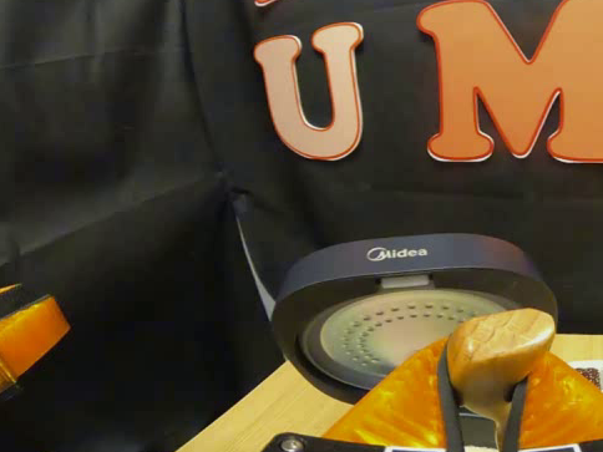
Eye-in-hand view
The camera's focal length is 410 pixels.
**Question:** Compared to the spot at (449, 294), how much farther from the lens is the spot at (155, 32) in meters? Digits only.
**Answer:** 0.642

**Question:** How much distance separates the camera from the spot at (208, 15) in meters? Digits only.
**Answer:** 0.939

**Question:** When you look at this photo, can you tell me which of the two, the spot at (420, 437) or the spot at (135, 162), is positioned farther away from the camera that took it?
**Answer:** spot at (135, 162)

**Question:** Checking: how far is the spot at (371, 51) from my camera right now in meters? Digits only.
**Answer:** 0.664

**Question:** Estimate the distance between the camera and the spot at (498, 192). Report lengths in meters. Digits only.
**Answer:** 0.625

**Question:** What distance is there between the spot at (449, 294) and the spot at (135, 162) in meters? Digits only.
**Answer:** 0.856

